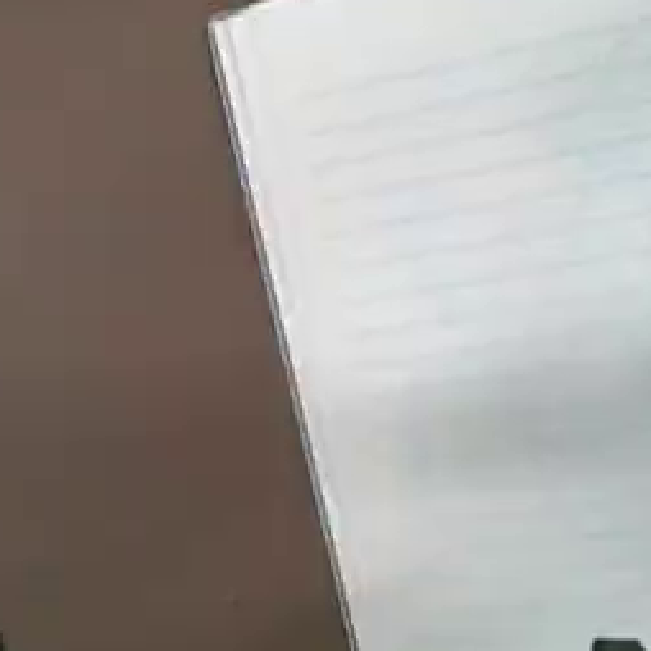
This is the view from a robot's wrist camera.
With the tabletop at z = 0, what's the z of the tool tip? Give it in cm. I'd estimate 9.0 centimeters.
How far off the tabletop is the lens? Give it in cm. It's 23.6 centimeters up.
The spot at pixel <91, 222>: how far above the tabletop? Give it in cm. It's 0.0 centimeters up.
